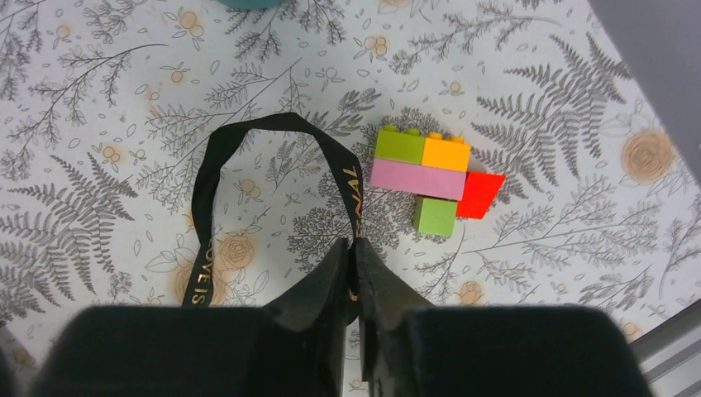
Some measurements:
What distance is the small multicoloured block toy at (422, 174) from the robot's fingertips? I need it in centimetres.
11.1
